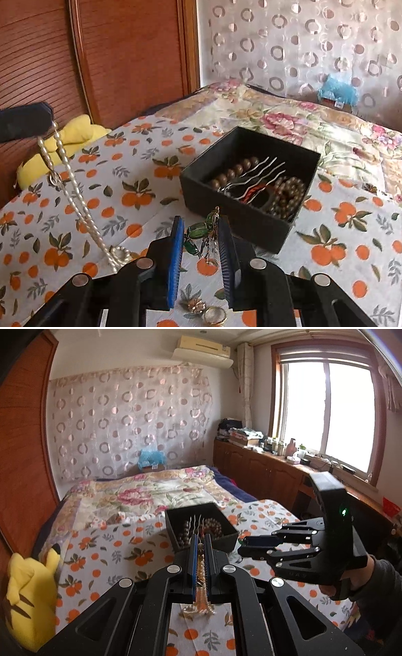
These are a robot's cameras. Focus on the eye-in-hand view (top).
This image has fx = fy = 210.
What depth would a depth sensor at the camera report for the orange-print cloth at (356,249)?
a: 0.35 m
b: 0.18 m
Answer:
b
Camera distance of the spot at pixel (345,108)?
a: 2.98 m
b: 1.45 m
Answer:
b
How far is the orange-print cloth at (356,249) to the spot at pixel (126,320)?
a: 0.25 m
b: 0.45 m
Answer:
a
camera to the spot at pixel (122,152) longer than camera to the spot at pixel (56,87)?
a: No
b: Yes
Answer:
a
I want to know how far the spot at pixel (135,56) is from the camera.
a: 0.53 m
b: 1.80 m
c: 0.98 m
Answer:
c
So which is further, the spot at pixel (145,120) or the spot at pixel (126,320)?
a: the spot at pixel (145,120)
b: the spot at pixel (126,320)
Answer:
a
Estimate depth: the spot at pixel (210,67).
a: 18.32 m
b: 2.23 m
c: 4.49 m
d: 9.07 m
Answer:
b
